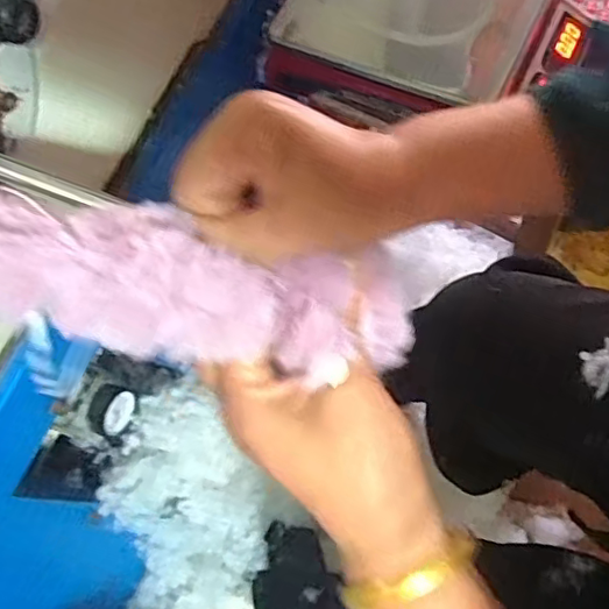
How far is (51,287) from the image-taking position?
0.249 meters

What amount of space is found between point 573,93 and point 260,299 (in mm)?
177

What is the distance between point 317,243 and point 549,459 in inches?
12.15

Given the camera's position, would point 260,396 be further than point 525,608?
No

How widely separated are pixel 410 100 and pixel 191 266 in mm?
384

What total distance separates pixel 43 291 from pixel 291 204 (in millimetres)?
97

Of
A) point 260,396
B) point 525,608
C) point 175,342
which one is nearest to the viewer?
point 175,342

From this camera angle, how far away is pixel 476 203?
0.974 ft

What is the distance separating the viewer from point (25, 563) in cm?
71.1

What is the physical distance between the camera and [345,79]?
585mm

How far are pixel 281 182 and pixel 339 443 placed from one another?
0.108 meters

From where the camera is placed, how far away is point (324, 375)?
0.864ft

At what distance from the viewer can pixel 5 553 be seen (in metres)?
0.694

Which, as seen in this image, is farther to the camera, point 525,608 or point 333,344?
point 525,608

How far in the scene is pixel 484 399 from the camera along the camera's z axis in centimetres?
49.3

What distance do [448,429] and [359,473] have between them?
10.40 inches

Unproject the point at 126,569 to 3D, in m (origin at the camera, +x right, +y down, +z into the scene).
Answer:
(-0.199, 0.301, 0.816)

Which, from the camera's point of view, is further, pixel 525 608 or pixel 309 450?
pixel 525 608

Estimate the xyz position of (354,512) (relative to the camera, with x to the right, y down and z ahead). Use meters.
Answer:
(0.022, 0.084, 0.273)

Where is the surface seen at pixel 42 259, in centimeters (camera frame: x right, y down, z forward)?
(-9.2, -1.7, 24.5)

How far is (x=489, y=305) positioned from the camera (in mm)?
482

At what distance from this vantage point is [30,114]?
429 millimetres

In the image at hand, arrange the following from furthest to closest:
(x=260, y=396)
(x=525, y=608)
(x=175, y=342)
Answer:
(x=525, y=608), (x=260, y=396), (x=175, y=342)
